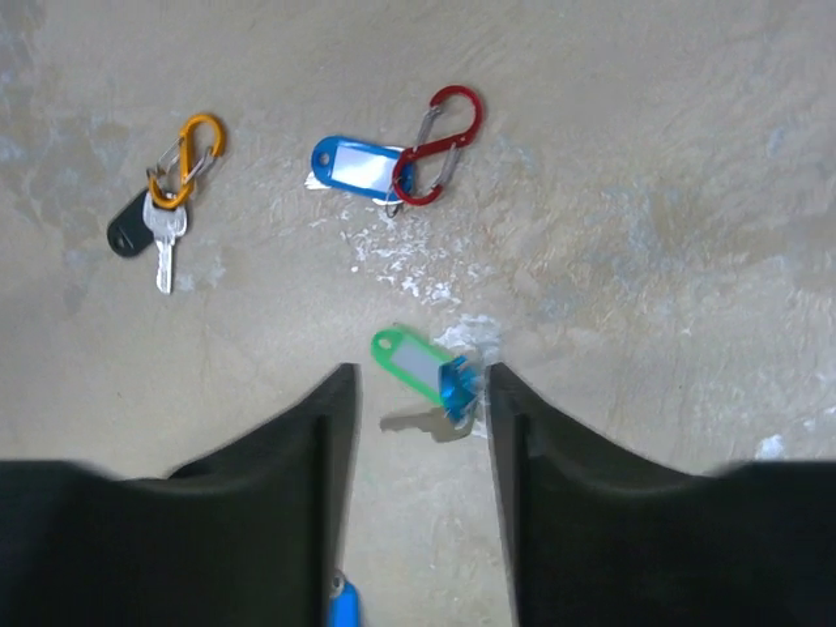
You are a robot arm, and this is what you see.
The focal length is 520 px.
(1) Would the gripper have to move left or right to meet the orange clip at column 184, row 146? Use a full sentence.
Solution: To bring the tool in line with the orange clip at column 184, row 146, nudge it left.
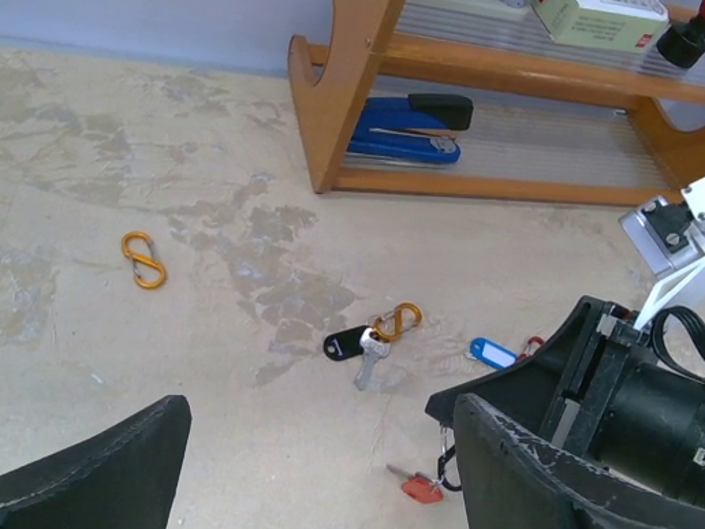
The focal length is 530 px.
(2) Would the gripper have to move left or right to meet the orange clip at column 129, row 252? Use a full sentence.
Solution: To bring the tool in line with the orange clip at column 129, row 252, nudge it left.
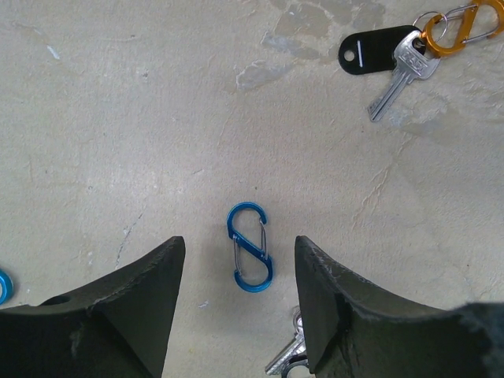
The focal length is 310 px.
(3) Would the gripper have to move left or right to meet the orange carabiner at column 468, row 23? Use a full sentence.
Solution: To bring the tool in line with the orange carabiner at column 468, row 23, nudge it right.
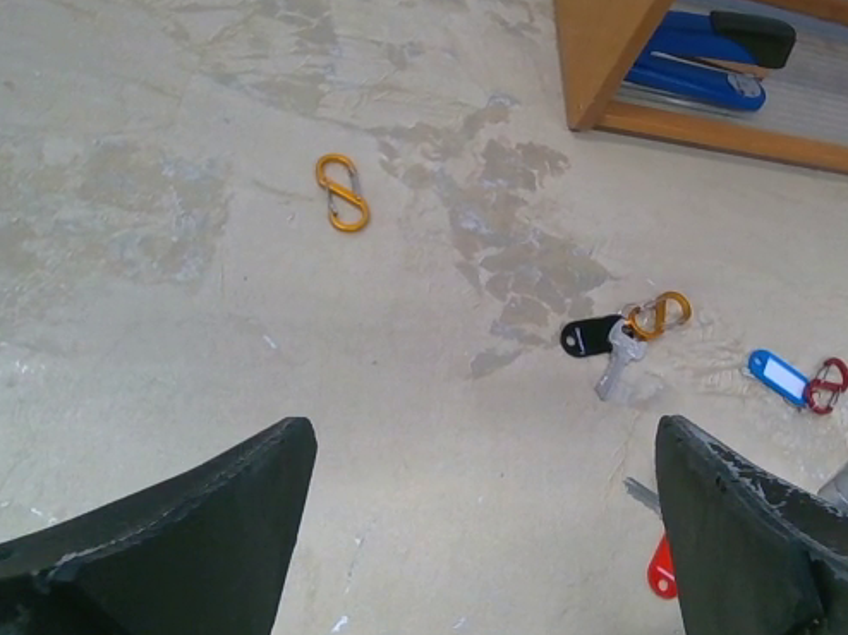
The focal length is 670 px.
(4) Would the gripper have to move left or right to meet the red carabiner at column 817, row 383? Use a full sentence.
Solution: To bring the tool in line with the red carabiner at column 817, row 383, nudge it right.
